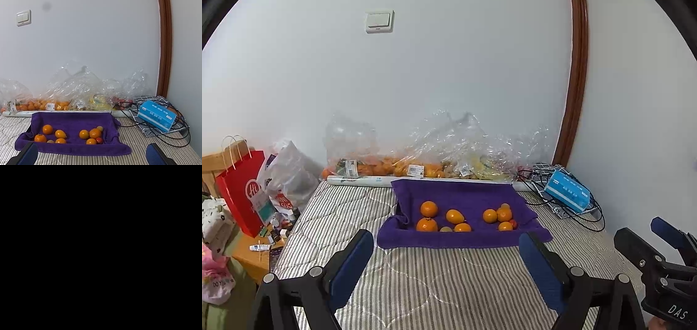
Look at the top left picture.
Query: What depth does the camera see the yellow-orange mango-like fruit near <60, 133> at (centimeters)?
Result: Approx. 41.1 centimeters.
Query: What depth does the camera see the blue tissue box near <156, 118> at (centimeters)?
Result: Approx. 46.9 centimeters.
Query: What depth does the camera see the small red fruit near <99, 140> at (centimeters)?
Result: Approx. 39.6 centimeters.
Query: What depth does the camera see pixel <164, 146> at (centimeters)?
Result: Approx. 38.7 centimeters.
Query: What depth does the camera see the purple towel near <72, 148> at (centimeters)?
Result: Approx. 35.2 centimeters.
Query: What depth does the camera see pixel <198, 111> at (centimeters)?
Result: Approx. 44.6 centimeters.
